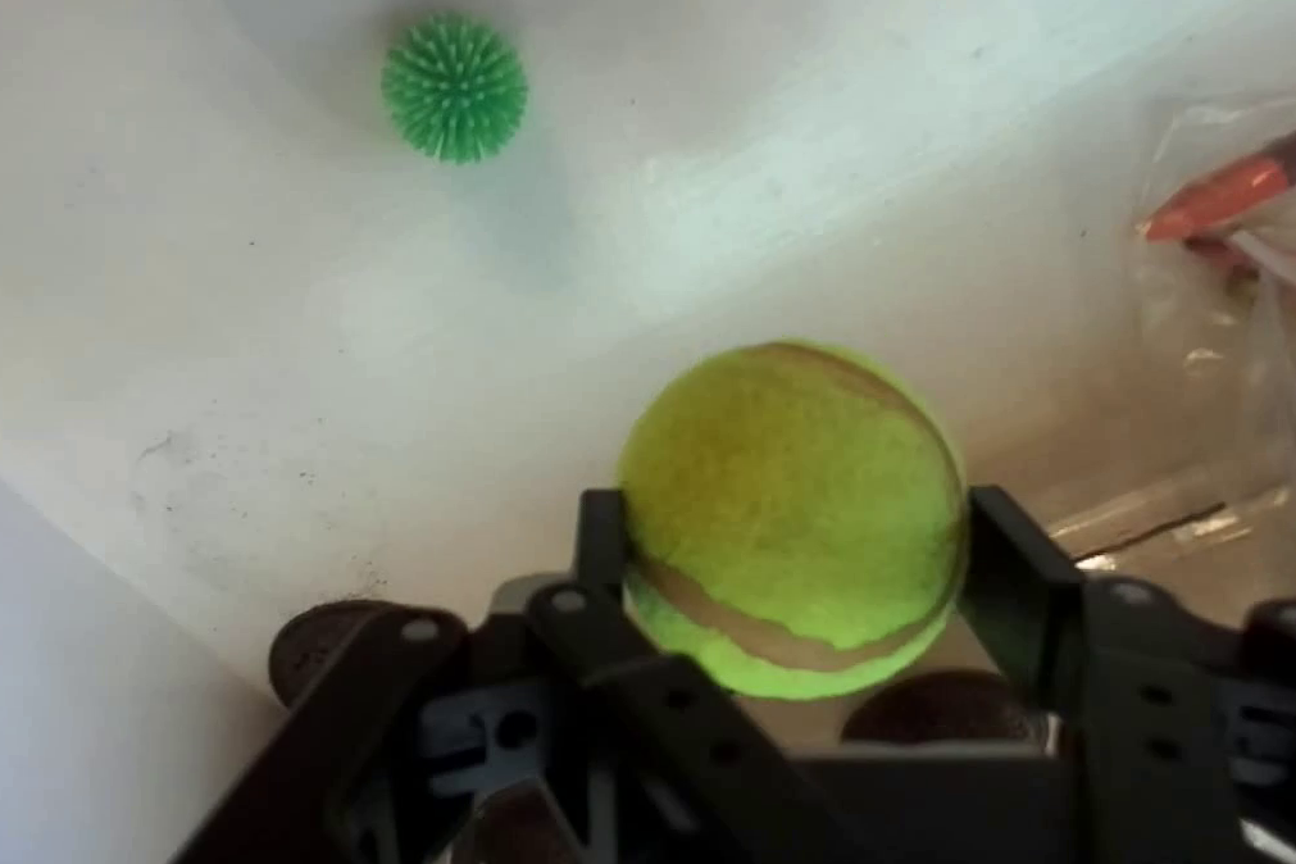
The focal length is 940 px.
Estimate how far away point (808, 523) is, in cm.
13.7
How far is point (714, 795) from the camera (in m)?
0.08
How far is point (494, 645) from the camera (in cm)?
12.0
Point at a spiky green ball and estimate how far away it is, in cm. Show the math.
Pixel: (454, 86)
Edges: (390, 114), (520, 62)
Size in the image = √((520 − 390)² + (114 − 62)²) = 140 px
Real size ≈ 3.6 cm
Depth = focal length × real size / size in the image = 940 × 3.6 / 140 = 24.2 cm
